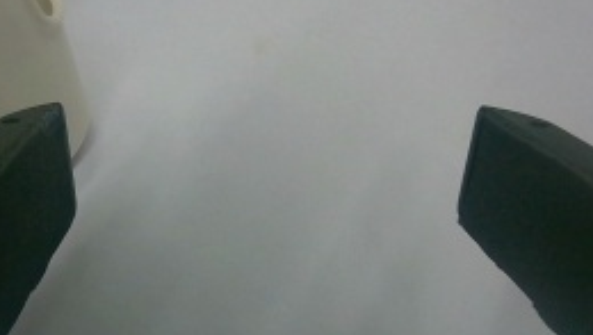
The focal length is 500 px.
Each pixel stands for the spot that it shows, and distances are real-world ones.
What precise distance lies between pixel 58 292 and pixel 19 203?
6.9cm

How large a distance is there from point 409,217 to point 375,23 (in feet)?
0.284

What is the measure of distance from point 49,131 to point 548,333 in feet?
0.423

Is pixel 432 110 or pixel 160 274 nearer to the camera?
pixel 160 274

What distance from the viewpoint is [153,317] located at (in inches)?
5.16

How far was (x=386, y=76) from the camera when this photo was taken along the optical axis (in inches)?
7.26

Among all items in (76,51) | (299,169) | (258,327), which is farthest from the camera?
(76,51)

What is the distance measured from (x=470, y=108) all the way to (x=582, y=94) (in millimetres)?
40

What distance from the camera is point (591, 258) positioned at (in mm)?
76

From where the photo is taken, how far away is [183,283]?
0.449 ft

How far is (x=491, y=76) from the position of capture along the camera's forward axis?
18.6 centimetres

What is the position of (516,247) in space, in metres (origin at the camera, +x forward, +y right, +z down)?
(0.090, 0.037, 0.014)

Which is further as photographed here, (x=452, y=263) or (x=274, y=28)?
(x=274, y=28)

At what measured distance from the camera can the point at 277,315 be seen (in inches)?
5.25

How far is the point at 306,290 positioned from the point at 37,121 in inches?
3.30

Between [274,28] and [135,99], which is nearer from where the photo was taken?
[135,99]

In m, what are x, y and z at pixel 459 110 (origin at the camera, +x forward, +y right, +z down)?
(0.176, 0.055, -0.020)

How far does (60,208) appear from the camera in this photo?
0.294 feet

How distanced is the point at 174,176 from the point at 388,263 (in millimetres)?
70

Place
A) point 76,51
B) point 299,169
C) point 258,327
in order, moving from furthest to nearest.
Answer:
point 76,51 → point 299,169 → point 258,327

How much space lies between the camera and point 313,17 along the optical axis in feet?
0.663

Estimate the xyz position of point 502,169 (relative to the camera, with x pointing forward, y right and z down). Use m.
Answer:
(0.093, 0.036, 0.000)

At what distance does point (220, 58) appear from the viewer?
0.617ft
